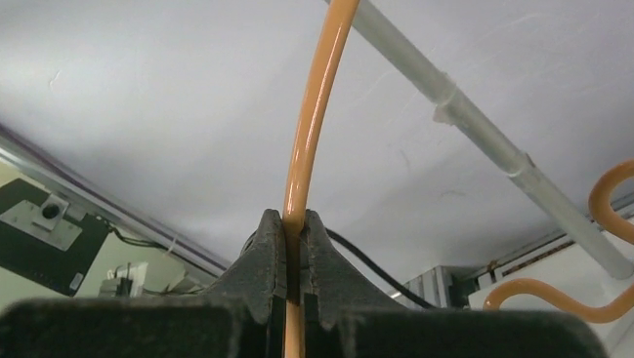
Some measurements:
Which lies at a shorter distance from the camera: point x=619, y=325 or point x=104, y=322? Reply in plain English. That would be point x=104, y=322.
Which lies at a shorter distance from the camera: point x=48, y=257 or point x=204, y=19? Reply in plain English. That would be point x=204, y=19.
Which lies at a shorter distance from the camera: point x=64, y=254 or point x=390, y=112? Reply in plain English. That would be point x=390, y=112.
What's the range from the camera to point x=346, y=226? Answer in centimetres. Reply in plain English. 71 centimetres.
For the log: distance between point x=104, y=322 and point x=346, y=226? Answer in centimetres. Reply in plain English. About 68 centimetres.
